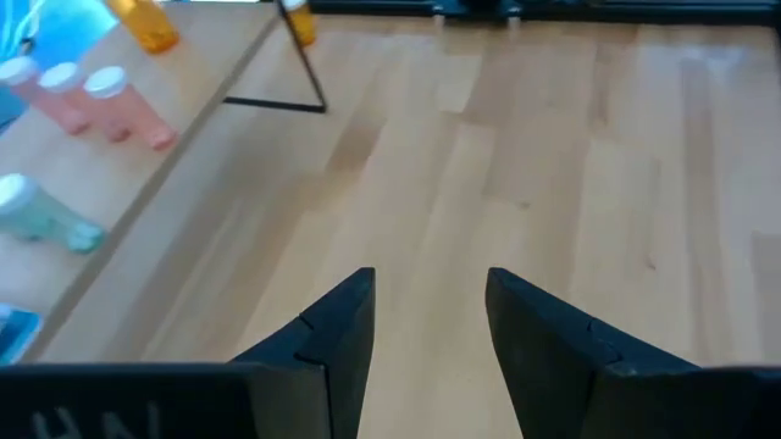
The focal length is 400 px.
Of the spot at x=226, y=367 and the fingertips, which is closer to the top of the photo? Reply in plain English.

The fingertips are nearer the top of the photo than the spot at x=226, y=367.

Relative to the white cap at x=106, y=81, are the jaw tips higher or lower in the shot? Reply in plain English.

The jaw tips are lower in the shot.

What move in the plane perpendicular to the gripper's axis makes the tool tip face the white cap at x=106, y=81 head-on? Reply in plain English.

20.8 cm left and 5.6 cm up.

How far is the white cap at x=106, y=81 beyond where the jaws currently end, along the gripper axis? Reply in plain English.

Something like 18.8 cm.

